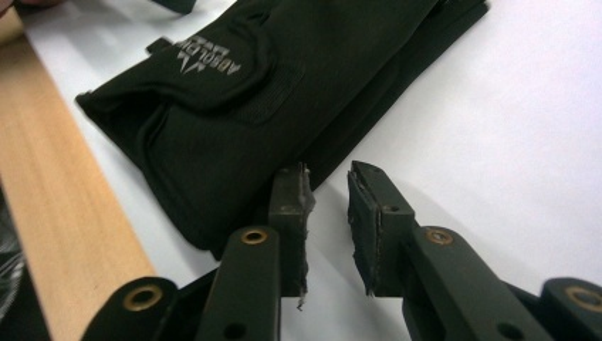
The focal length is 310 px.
pixel column 135, row 220 camera depth: 13.1cm
pixel column 388, row 66 camera depth: 14.2cm
pixel column 392, row 225 camera depth: 7.2cm
pixel column 152, row 105 camera depth: 12.2cm
pixel column 550, row 68 camera depth: 15.4cm
pixel column 357, row 76 camera depth: 11.1cm
viewer distance to pixel column 399, row 293: 7.6cm
